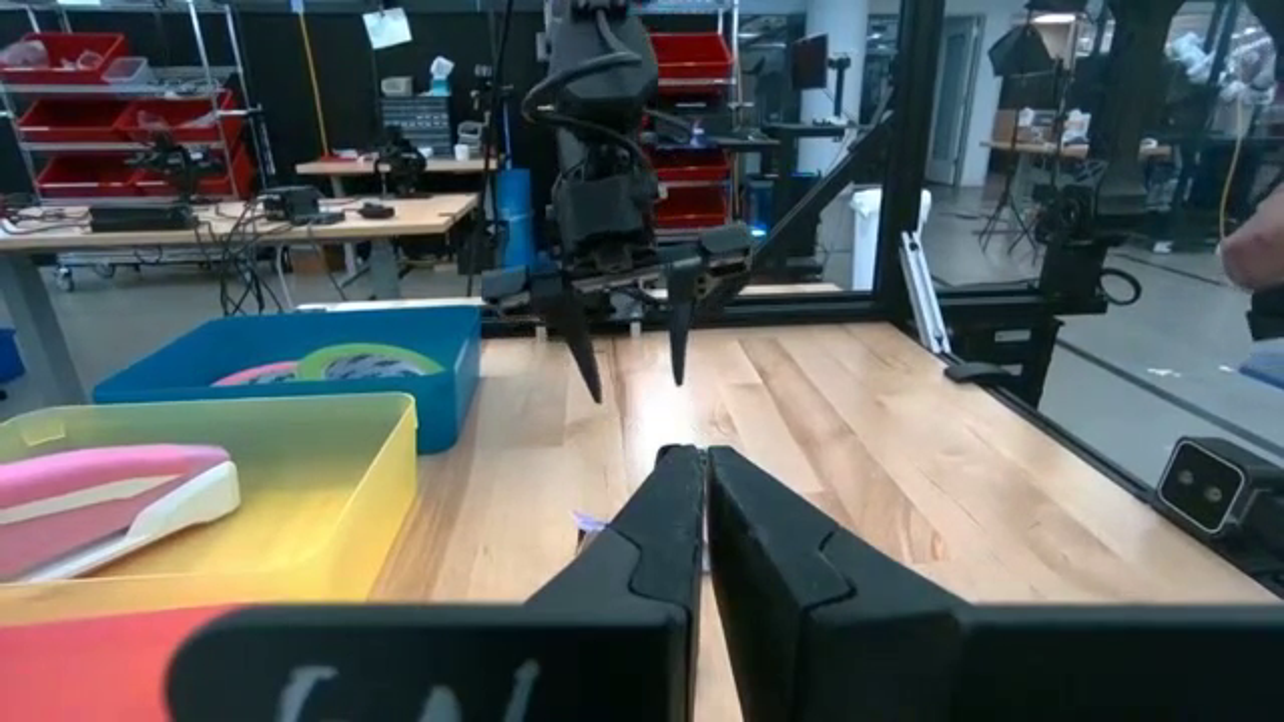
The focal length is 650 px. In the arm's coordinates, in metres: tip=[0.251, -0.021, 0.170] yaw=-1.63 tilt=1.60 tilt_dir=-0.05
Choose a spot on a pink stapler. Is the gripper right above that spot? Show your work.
Pink stapler: pixel (95, 502)
Going straight down, the gripper lands: below the image
Gap right in the image ≈ -0.320 m
Gap up in the image ≈ 0.214 m
Image right, in the arm's axes = (cos(yaw), sin(yaw)) = (cos(-1.63), sin(-1.63)) = (-0.059, -0.998)
Image up, in the arm's axes = (-sin(yaw), cos(yaw)) = (0.998, -0.059)
Move = gap right * image right + gap up * image up = -0.320 * (-0.059, -0.998) + 0.214 * (0.998, -0.059) = (0.232, 0.307) m
Target = tip + move = (0.251, -0.021) + (0.232, 0.307) = (0.483, 0.286) m
Length of the move = sqrt(0.232^2 + 0.307^2) = 0.385 m
Lined up (within 0.02 m)? 0.385 >= 0.02, so no
